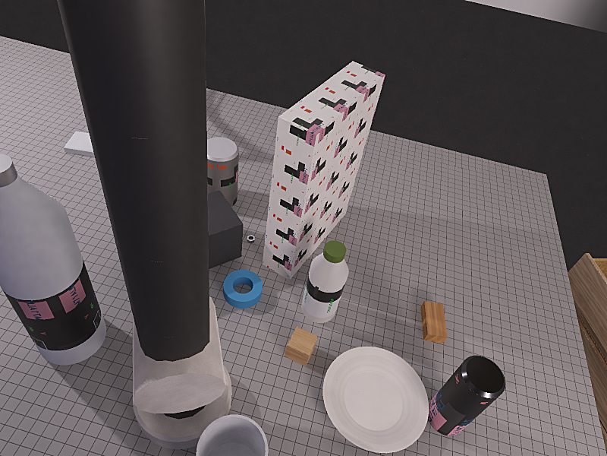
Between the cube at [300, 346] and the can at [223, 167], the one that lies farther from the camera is the can.
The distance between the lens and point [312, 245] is 77.8 centimetres.
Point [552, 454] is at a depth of 62.0 centimetres.
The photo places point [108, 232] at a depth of 77.5 centimetres.
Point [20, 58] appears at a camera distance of 109.9 centimetres.
